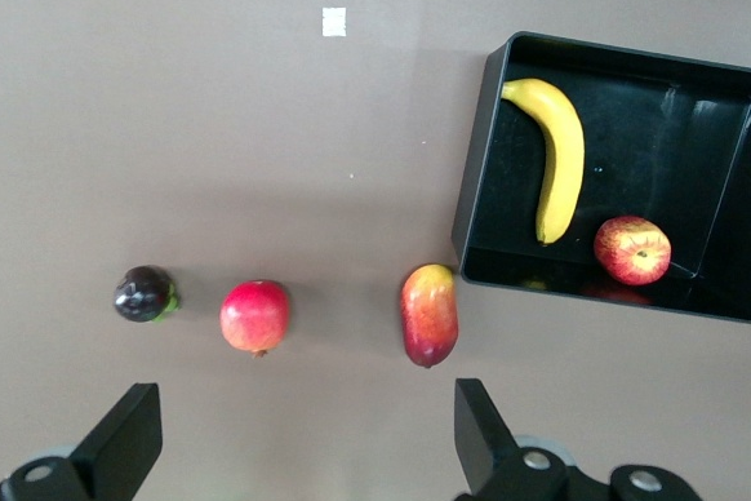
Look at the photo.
Input: how far do my fingers have to go to hit the banana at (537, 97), each way
Tell me briefly.
Output: About 21.1 cm right, 14.0 cm up and 36.4 cm forward.
